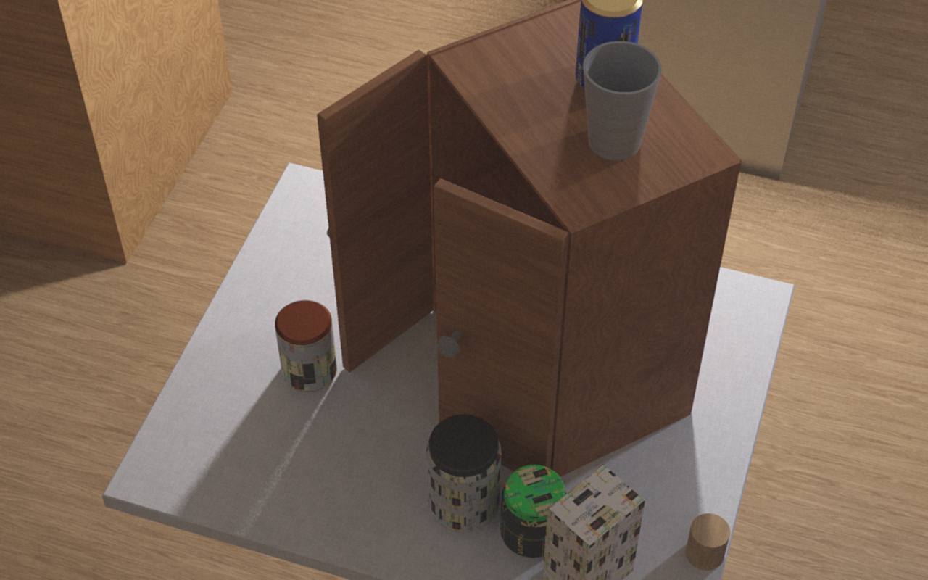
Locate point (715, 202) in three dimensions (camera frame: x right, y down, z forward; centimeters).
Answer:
(27.6, -9.6, 167.7)

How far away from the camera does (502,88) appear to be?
1.719 m

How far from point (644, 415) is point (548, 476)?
183mm

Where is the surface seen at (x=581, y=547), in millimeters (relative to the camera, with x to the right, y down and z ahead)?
(132, 289, 1716)

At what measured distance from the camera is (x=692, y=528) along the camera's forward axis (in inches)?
72.26

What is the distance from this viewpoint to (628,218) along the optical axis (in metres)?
1.613

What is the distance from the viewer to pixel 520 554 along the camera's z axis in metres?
1.866

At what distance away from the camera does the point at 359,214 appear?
6.056 feet

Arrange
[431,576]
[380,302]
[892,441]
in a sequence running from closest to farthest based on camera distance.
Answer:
[431,576] < [380,302] < [892,441]

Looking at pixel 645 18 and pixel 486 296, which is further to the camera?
pixel 645 18

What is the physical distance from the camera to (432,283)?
2072mm

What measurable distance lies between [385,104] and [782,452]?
4.164ft

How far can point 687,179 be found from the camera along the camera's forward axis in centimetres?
163.0

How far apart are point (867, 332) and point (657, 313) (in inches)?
48.46

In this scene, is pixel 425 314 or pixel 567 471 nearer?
pixel 567 471

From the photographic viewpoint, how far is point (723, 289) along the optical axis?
2144 mm

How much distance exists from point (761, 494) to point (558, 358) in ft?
3.410
